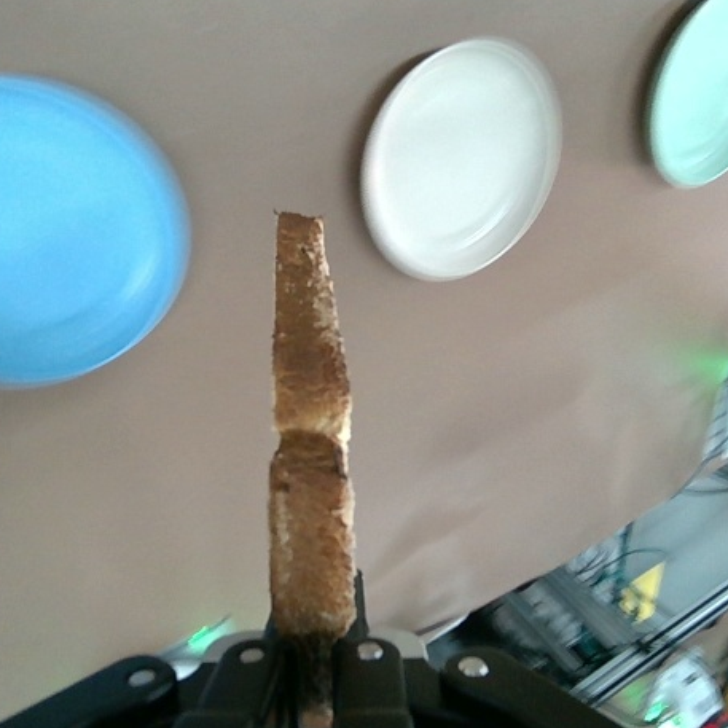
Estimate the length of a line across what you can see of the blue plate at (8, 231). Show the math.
Real span ≈ 20.3 cm
Edge pixels: (19, 77), (19, 386)
Apparent span = 386 - 77 = 309 px
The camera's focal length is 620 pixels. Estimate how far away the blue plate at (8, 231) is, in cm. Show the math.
Distance from the camera = focal length × real span / apparent span = 620 × 20.3 / 309 = 40.7 cm
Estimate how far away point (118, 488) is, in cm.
53.7
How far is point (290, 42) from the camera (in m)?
0.441
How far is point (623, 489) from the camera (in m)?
0.984
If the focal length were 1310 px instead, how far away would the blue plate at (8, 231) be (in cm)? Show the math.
Distance from the camera = focal length × real span / apparent span = 1310 × 20.3 / 309 = 86.1 cm
